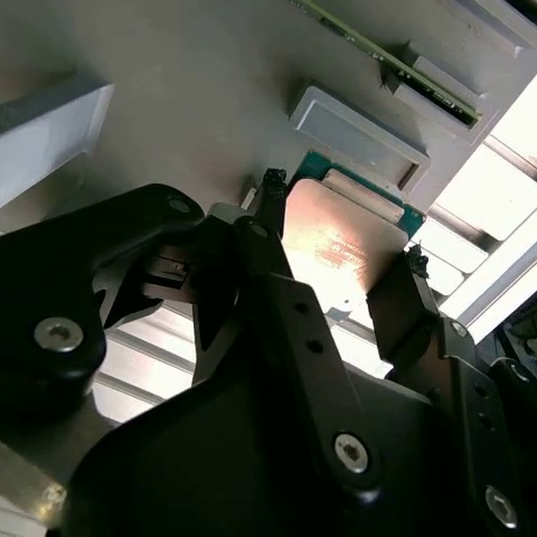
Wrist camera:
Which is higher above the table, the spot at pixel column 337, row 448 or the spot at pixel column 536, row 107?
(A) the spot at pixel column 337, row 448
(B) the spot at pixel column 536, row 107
A
